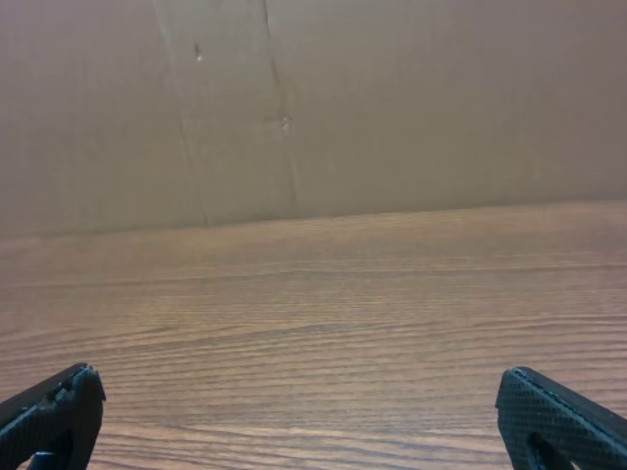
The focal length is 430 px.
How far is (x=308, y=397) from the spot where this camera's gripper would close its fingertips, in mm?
255

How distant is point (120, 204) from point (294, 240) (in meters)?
0.305

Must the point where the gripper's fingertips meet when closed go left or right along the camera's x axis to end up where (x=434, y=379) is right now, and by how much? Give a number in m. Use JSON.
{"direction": "right", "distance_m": 0.098}

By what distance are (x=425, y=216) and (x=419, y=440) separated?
14.61 inches

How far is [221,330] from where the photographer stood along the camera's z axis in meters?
0.420

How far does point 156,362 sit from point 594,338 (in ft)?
1.253

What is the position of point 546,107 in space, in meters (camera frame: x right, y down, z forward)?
(0.308, -0.169, 0.567)

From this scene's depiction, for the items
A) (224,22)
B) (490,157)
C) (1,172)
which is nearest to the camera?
(224,22)

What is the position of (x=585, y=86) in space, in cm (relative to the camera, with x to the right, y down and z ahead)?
(35.1, -19.1, 55.2)

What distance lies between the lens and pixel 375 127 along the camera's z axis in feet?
1.951

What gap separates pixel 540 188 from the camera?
61.5 cm

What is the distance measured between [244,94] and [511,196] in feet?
1.342

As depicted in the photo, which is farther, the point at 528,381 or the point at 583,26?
the point at 583,26

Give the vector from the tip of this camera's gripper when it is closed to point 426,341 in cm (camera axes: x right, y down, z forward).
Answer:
(10.3, 5.9, 28.1)

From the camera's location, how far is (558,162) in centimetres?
59.6

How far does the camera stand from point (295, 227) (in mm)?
621

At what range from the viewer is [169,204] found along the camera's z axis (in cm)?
66.7

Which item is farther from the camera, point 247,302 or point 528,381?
point 247,302

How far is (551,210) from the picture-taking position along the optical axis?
1.895 ft

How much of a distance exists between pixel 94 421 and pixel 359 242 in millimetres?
483

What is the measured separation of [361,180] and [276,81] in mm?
185

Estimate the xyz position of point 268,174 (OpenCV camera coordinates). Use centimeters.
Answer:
(-6.8, -9.1, 63.5)

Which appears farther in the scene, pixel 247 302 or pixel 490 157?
pixel 490 157

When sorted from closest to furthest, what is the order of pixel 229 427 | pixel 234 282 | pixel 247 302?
pixel 229 427 → pixel 247 302 → pixel 234 282

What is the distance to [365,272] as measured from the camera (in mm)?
491

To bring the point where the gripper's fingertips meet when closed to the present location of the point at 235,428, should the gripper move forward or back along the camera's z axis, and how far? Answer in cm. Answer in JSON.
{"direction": "forward", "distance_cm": 21.8}

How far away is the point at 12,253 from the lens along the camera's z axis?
0.656m
